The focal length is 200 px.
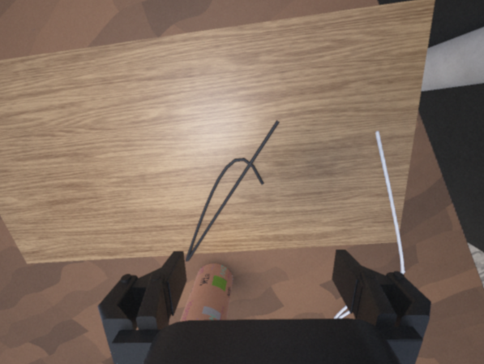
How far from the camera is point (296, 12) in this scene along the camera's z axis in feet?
0.628

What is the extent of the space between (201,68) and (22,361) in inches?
25.45

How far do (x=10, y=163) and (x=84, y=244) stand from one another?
0.458ft

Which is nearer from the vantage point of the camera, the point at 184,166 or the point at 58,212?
the point at 184,166

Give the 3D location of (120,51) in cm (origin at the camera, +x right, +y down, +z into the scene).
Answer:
(-12.9, -13.8, 21.6)

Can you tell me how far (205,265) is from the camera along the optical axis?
29.4 centimetres

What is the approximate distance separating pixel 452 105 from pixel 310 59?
0.539 metres

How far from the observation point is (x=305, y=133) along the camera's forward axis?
0.747 ft

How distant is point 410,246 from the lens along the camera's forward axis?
264mm

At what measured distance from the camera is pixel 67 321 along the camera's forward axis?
0.364 m

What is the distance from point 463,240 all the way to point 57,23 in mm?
545

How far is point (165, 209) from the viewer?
0.275 m

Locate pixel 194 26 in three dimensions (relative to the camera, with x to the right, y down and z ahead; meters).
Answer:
(-0.048, -0.157, 0.203)

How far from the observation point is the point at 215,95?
222 mm

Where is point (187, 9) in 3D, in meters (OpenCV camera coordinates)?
(-0.053, -0.171, 0.199)

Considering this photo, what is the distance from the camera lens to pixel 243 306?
0.322m

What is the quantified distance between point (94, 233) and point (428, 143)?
17.66 inches

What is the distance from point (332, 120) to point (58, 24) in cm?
30.6

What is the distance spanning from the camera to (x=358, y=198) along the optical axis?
248 millimetres
